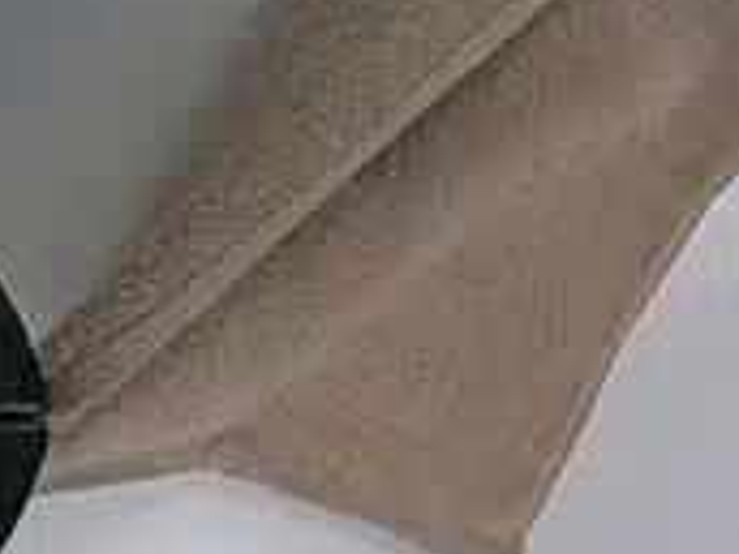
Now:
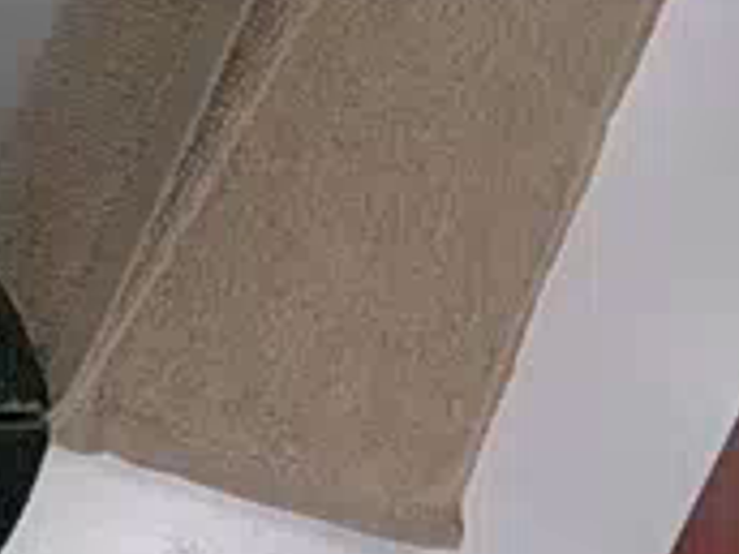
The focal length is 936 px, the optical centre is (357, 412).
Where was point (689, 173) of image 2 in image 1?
[608, 480]
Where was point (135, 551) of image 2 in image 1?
out of view
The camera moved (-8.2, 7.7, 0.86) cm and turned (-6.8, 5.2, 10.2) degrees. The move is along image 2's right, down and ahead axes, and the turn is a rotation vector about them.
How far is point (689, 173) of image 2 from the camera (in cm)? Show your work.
Same point in image 1: (608, 480)
Lens distortion: small
Without the rotation = (608, 480) rotated by (6.8, -5.2, -10.2) degrees = (518, 332)
Disparity in x = 518 − 689 = -171 px
Pixels from centre = 518 − 357 = 161 px
Depth = (focal length × move right − pixels from centre × move ahead) ÷ disparity = (936 × (-8.2) − 161 × 0.86) ÷ (-171) = (-7675.2 − 138.46) ÷ (-171) = -7813.66 ÷ (-171) = 45.7 cm
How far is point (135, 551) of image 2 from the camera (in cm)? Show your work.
Same point in image 1: out of view, so can't triangulate
Estimated depth ≈ 30.9 cm
